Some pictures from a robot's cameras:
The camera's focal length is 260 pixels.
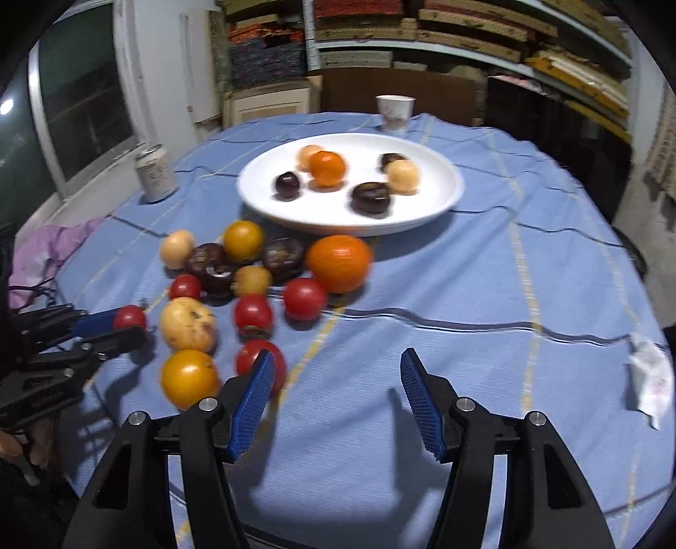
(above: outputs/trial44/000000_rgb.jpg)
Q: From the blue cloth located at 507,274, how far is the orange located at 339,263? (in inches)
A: 6.1
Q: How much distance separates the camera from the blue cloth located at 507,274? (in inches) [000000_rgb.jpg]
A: 7.9
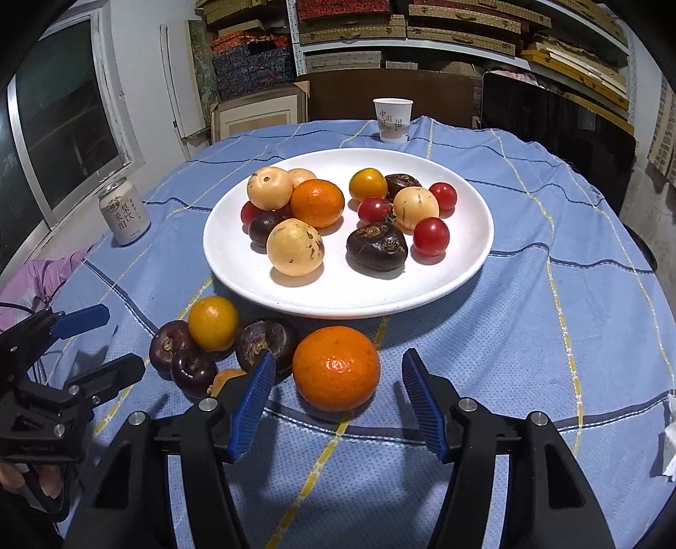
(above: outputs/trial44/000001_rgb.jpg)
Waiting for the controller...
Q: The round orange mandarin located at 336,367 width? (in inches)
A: 1.7
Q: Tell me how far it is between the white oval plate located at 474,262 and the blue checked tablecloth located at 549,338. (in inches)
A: 3.4
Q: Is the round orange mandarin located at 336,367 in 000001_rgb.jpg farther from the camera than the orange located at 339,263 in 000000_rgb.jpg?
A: No
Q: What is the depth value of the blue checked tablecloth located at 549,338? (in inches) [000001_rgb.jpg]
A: 5.6
